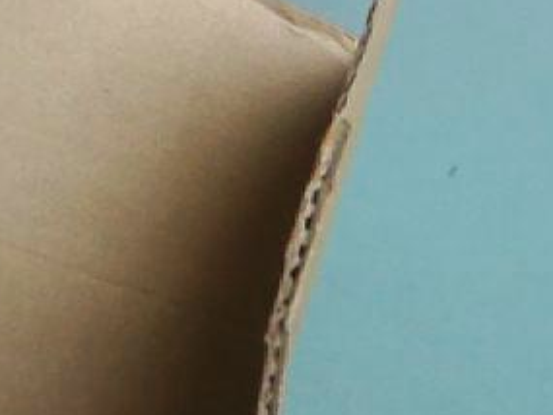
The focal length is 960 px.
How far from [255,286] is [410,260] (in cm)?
4.8

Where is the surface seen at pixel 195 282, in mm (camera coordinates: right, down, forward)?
(-20, 18, 235)

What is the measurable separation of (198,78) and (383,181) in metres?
0.059

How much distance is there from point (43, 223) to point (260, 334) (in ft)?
0.196

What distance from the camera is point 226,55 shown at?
0.816ft

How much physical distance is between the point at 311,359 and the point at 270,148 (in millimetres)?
56

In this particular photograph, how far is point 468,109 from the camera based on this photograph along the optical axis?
28.0cm

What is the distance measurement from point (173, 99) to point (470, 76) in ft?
0.304

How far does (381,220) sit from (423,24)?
6.0cm

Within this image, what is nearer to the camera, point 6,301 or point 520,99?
point 6,301

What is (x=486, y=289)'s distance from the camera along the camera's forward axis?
0.273 m

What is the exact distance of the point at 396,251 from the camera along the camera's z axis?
0.263m

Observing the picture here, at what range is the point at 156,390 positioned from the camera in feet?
0.745

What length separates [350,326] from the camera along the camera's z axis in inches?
9.96

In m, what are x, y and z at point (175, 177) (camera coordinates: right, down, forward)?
(-0.025, -0.007, 0.238)

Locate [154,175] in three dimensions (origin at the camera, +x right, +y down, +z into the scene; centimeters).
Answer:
(-3.0, -0.8, 23.6)

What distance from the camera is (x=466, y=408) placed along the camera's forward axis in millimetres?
264

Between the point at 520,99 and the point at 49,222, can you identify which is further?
the point at 520,99

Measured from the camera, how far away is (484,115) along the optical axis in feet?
0.925

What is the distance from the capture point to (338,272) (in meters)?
0.254
